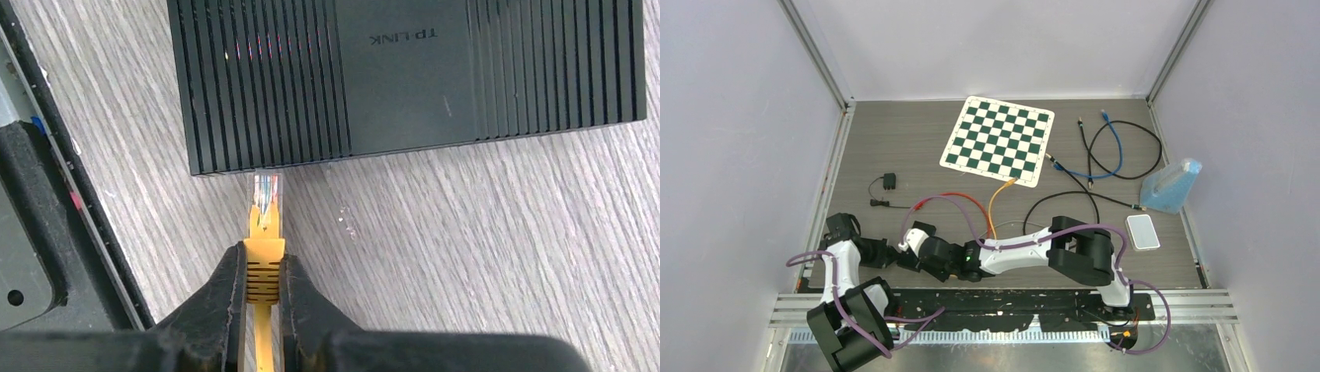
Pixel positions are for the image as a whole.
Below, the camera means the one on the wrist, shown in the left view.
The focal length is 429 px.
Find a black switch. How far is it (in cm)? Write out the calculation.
Position in the image: (406, 64)
Edges: (177, 75), (643, 57)
Size in pixels = √((643 - 177)² + (75 - 57)²) = 466 px
Physical size ≈ 14.0 cm
Distance from the camera = focal length · physical size / size in pixels = 429 · 14.0 / 466 = 12.9 cm
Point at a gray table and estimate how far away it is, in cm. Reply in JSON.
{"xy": [496, 233], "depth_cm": 15.8}
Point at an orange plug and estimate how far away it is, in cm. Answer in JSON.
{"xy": [265, 257], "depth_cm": 13.2}
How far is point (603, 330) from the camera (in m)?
0.16
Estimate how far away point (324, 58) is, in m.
0.13
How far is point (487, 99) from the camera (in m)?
0.13
